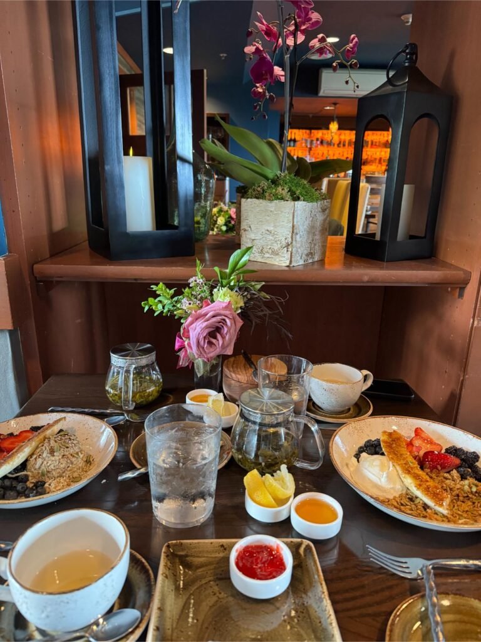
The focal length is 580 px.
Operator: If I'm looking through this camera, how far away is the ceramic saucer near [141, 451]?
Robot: 31.0 inches
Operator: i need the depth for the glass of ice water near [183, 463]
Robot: 27.2 inches
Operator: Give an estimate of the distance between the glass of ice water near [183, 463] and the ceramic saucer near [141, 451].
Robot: 4.6 inches
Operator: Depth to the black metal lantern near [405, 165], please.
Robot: 38.5 inches
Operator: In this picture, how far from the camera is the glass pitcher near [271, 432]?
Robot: 29.1 inches
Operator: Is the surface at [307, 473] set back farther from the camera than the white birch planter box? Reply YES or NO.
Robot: NO
